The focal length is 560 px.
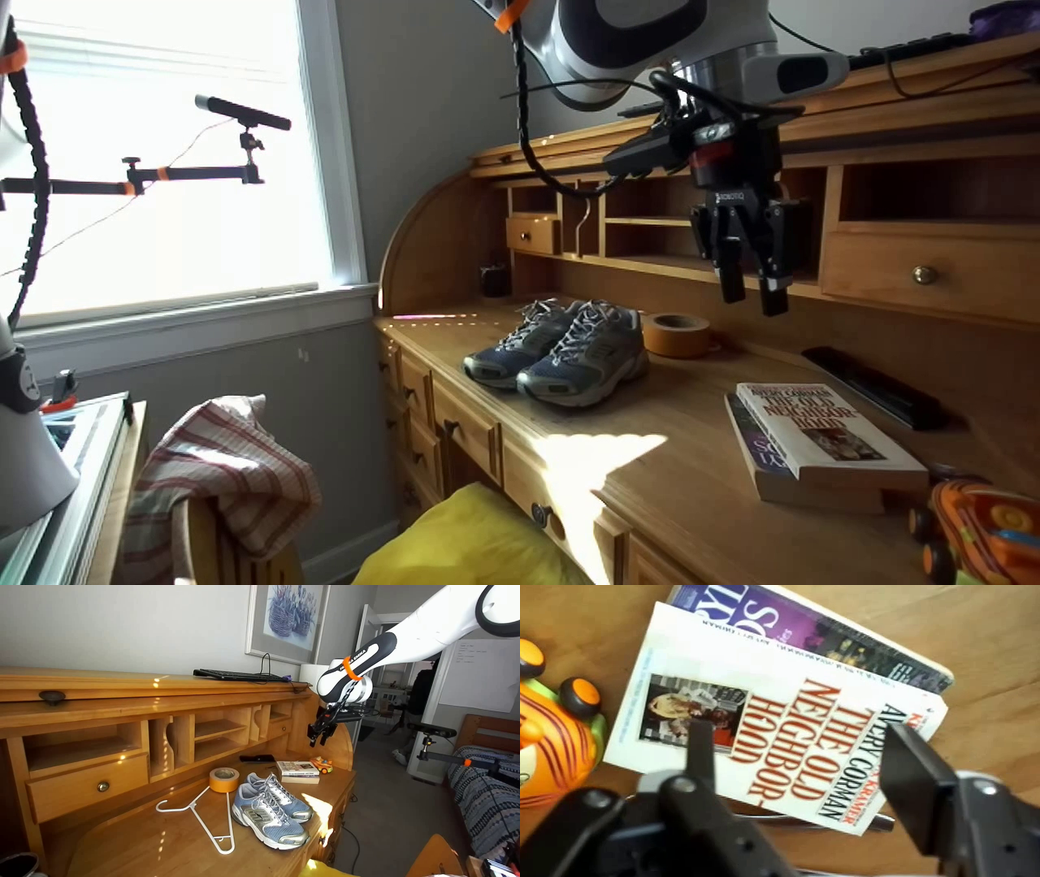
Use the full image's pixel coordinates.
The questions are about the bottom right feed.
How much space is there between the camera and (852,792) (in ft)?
1.201

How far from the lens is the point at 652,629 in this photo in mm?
292

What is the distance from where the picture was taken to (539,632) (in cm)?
32.8

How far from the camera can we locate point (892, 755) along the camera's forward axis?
0.539ft

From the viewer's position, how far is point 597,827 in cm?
10.5

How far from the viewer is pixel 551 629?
328 millimetres

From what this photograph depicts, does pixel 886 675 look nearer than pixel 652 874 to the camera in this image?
No

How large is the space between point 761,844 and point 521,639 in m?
0.282

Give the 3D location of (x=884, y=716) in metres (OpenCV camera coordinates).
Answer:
(0.059, -0.009, 0.334)

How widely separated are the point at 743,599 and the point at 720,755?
97 mm

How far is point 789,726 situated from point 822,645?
0.051 meters

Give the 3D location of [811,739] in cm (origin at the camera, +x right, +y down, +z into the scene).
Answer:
(1.8, 0.5, 34.1)

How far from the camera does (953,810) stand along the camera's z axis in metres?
0.124

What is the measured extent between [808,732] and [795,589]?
0.280 ft

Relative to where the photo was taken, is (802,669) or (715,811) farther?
(802,669)

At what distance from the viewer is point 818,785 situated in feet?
1.181

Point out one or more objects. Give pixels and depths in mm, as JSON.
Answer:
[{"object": "books", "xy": [778, 684], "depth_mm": 317}]

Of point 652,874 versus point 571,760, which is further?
point 571,760
